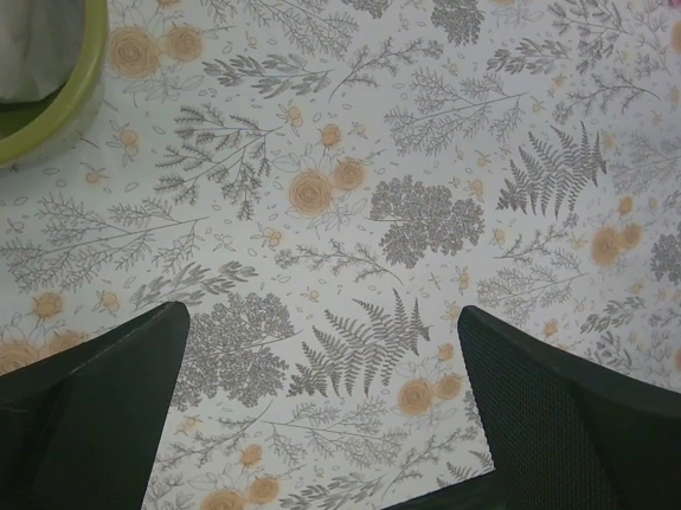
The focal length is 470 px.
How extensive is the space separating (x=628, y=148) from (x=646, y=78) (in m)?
0.082

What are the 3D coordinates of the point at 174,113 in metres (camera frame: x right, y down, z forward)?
(-0.135, -0.116, 0.373)

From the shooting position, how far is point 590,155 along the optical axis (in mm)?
530

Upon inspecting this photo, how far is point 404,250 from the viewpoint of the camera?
1.508 feet

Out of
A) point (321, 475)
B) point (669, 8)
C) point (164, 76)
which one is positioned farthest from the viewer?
point (669, 8)

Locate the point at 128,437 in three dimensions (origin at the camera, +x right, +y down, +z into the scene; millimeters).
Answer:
(-49, 42, 105)

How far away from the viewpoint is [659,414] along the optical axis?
2.56 inches

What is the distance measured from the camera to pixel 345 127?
425 millimetres

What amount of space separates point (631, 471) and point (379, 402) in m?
0.420

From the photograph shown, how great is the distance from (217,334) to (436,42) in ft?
1.122

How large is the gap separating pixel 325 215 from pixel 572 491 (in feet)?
1.176

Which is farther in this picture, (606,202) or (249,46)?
(606,202)

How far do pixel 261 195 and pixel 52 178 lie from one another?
16.3 centimetres

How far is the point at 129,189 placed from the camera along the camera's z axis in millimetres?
367

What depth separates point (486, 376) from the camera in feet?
0.408

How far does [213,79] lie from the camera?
0.380 meters

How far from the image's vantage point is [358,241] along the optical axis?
44.1cm

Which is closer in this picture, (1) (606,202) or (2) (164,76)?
(2) (164,76)

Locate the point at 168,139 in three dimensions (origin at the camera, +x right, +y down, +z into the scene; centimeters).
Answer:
(-14.0, -9.5, 37.3)

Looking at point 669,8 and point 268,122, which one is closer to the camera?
point 268,122

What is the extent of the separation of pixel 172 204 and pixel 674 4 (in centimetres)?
60.1

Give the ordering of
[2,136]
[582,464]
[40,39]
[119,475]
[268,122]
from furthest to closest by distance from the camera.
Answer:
[268,122], [2,136], [40,39], [119,475], [582,464]

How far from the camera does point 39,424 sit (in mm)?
73
